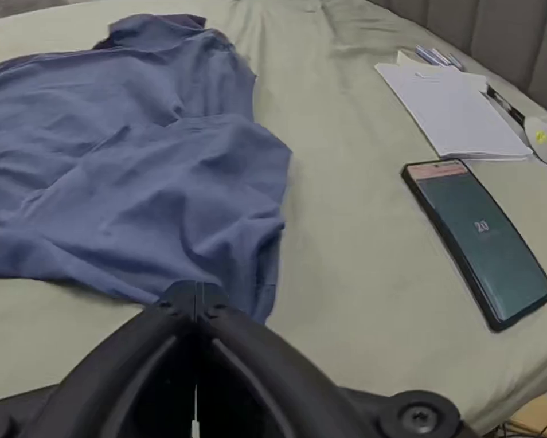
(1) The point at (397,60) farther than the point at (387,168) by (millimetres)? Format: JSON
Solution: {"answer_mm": 173}
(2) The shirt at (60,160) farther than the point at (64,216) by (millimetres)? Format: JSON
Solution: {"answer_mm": 39}
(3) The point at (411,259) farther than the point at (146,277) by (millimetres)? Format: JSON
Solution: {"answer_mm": 41}
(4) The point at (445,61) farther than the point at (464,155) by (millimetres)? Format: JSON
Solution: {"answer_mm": 175}
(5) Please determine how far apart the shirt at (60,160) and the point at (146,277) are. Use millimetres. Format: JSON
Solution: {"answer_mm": 152}
